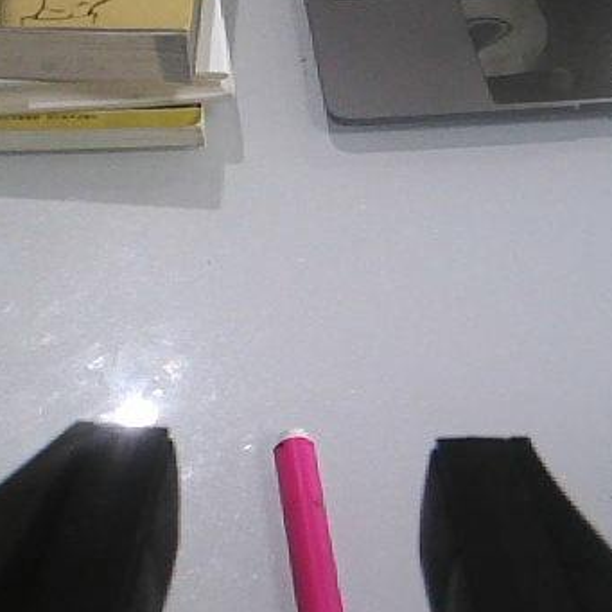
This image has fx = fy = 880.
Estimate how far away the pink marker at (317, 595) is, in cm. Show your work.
True span ≈ 1.5 cm
Edges: (296, 599), (340, 592)
Span in pixels = √((340 − 296)² + (599 − 592)²) = 45 px
Depth = focal length × true span ÷ span in pixels = 880 × 1.5 ÷ 45 = 29.3 cm
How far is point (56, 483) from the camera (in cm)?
10.0
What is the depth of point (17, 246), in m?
0.39
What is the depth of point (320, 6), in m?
0.48
